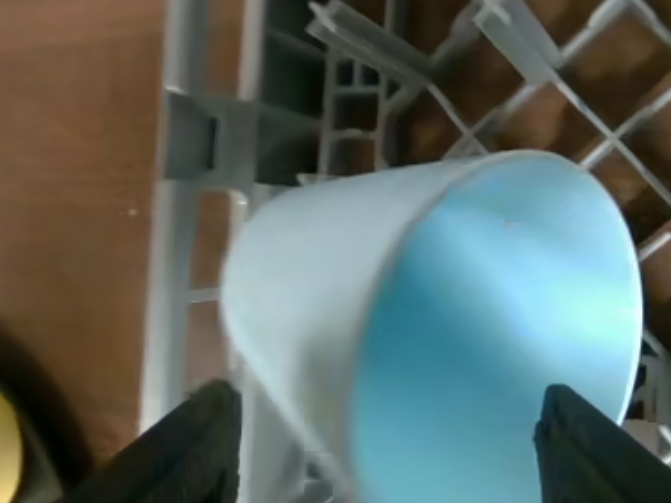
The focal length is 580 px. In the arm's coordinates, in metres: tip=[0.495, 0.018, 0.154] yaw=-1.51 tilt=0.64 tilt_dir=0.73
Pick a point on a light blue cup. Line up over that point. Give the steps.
Light blue cup: at (432, 281)
Where the gripper would land: (543, 307)
Gap right in the image ≈ -0.011 m
Gap up in the image ≈ 0.017 m
Image right, in the arm's axes = (cos(yaw), sin(yaw)) = (cos(-1.51), sin(-1.51)) = (0.061, -0.998)
Image up, in the arm's axes = (-sin(yaw), cos(yaw)) = (0.998, 0.061)
Move = gap right * image right + gap up * image up = -0.011 * (0.061, -0.998) + 0.017 * (0.998, 0.061) = (0.016, 0.012) m
Goal = tip + move = (0.495, 0.018) + (0.016, 0.012) = (0.511, 0.030) m
Length of the move = sqrt(0.016^2 + 0.012^2) = 0.02000 m
Already lined up (within 0.02 m)? 0.02000 >= 0.02, so no
